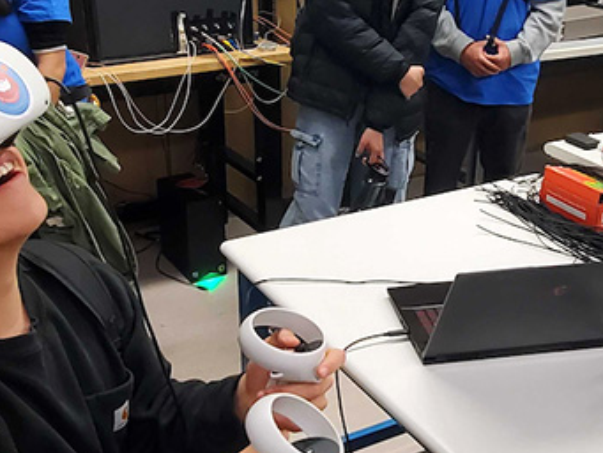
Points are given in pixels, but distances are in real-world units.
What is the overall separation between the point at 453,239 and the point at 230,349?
1236mm

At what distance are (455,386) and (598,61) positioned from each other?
3.06 meters

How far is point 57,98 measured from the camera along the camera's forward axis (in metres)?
2.33

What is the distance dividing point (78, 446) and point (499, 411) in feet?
1.92

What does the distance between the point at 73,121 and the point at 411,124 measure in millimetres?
1095

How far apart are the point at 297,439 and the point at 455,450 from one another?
1.07ft

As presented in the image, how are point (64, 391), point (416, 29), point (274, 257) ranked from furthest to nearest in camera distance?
point (416, 29)
point (274, 257)
point (64, 391)

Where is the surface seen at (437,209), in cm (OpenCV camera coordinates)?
(31, -4, 183)

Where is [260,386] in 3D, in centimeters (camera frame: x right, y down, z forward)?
(-6, 23, 115)

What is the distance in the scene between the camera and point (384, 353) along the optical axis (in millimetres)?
1313

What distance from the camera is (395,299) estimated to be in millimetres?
1440

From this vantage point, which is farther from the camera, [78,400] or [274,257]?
[274,257]

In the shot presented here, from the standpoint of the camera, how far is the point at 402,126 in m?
2.69

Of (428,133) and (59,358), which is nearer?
(59,358)

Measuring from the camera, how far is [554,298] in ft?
3.98

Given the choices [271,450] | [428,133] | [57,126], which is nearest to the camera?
[271,450]

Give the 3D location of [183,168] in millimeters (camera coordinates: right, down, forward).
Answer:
(-535, -261, 3721)

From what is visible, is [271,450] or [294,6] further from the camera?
[294,6]

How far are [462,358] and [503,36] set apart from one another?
1.83 m

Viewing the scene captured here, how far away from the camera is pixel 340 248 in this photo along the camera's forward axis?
1.65 meters

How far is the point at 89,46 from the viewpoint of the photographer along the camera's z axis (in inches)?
112

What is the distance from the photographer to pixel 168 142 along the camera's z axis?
3642 mm

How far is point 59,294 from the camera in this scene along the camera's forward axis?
3.61 ft
